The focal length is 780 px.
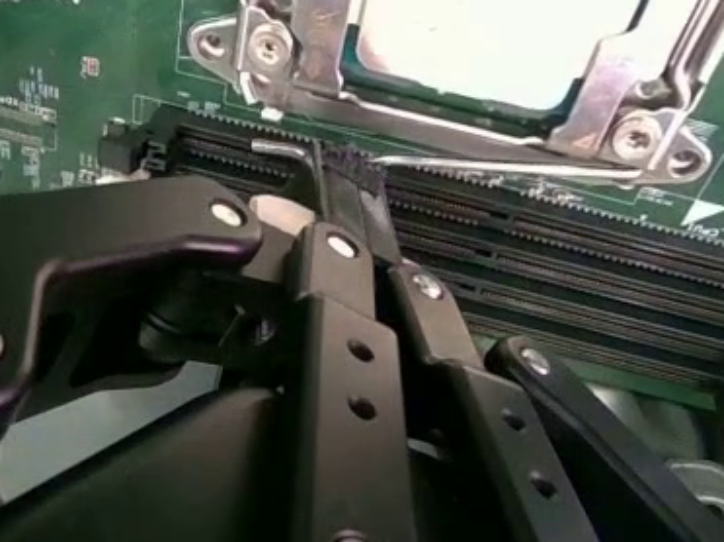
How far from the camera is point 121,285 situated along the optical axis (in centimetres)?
9.8

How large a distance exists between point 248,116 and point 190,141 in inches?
0.52

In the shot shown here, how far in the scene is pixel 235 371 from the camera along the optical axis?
4.42 inches

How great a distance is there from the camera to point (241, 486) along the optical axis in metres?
0.077

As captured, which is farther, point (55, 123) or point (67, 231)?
point (55, 123)

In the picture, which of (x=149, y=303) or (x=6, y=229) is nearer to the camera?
(x=6, y=229)

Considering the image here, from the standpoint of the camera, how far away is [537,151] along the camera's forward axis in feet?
0.498

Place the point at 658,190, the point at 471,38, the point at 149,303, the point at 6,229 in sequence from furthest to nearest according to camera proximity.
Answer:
1. the point at 658,190
2. the point at 471,38
3. the point at 149,303
4. the point at 6,229

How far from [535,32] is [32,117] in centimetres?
10.8

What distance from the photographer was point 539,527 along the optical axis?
8.2cm

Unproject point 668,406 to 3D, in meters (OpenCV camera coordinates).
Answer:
(0.075, 0.033, 0.200)

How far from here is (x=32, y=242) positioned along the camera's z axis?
3.38 inches

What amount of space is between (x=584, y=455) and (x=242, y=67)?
0.090 metres

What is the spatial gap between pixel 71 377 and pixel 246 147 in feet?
0.234

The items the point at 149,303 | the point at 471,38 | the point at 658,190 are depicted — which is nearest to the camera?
the point at 149,303

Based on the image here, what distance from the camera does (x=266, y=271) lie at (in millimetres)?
114

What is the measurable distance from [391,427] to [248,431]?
0.051ft

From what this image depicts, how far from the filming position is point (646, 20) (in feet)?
0.432

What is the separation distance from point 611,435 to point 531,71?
0.208 ft

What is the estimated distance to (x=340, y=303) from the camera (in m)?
0.107

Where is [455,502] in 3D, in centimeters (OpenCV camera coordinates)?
(1.0, 2.6, 9.1)

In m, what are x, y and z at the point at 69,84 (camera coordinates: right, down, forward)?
(-0.063, -0.040, 0.158)

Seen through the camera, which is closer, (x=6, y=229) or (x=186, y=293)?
(x=6, y=229)
